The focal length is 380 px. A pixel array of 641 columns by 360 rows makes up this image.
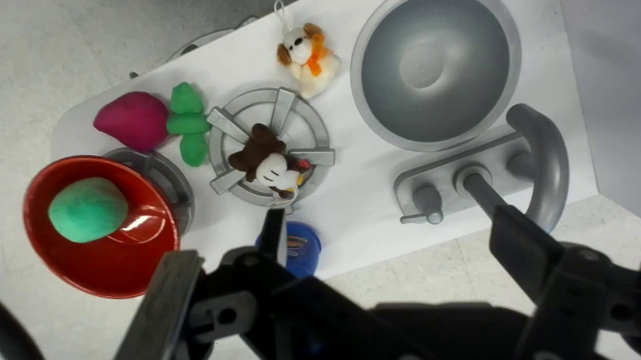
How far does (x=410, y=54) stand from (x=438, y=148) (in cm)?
9.9

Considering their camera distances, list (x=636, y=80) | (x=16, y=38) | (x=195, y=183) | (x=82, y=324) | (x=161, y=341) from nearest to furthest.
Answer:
1. (x=161, y=341)
2. (x=636, y=80)
3. (x=195, y=183)
4. (x=16, y=38)
5. (x=82, y=324)

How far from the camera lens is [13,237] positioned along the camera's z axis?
1.022 m

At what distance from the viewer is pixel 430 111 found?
15.43 inches

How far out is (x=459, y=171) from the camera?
391 millimetres

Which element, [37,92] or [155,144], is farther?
[37,92]

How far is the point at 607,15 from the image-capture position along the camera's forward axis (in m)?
0.302

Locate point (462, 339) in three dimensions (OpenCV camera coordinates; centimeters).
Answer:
(3.2, 3.6, 8.6)

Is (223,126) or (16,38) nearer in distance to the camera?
(223,126)

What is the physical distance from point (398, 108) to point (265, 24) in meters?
0.159

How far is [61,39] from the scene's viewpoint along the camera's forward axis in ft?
2.747

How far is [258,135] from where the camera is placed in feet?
1.199

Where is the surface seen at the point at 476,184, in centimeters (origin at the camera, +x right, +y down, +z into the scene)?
(15.3, 0.4, 37.2)

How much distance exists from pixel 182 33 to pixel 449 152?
66.8 cm

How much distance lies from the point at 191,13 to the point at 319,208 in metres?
0.600

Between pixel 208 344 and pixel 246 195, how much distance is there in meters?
0.313

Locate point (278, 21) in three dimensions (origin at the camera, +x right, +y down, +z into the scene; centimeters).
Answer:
(-4.2, -15.7, 37.8)

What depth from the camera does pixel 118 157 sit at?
41.6 cm

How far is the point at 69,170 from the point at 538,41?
476mm

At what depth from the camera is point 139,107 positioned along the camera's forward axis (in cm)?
37.4

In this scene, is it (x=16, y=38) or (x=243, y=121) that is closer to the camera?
(x=243, y=121)

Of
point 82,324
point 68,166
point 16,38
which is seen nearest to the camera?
point 68,166

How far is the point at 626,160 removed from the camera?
344 millimetres
